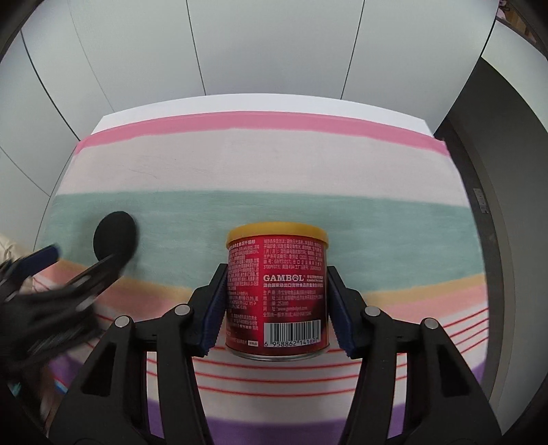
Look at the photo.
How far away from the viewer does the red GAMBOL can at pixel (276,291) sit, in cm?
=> 8.8 cm
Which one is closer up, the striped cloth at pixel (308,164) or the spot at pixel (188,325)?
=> the spot at pixel (188,325)
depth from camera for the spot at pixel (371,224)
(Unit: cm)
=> 17.2 cm
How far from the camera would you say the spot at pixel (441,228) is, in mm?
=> 171 mm
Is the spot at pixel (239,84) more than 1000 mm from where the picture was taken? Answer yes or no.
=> no
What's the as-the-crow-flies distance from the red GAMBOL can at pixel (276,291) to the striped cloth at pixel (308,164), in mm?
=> 140 mm
